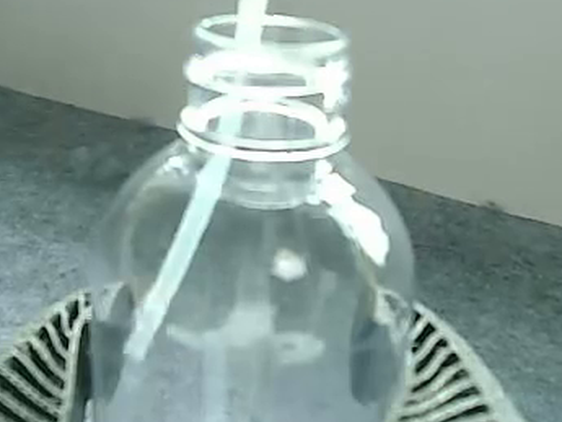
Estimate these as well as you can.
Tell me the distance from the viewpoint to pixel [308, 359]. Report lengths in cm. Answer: Estimated at 8.8 cm.
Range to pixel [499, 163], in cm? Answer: Somewhere near 47.1 cm.
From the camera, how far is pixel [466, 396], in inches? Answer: I'd say 3.9 in.
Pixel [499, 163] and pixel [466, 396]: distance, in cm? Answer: It comes to 39.1 cm.
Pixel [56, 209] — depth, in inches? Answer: Pixel [56, 209] sits about 16.4 in away.
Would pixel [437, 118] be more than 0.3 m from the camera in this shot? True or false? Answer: true
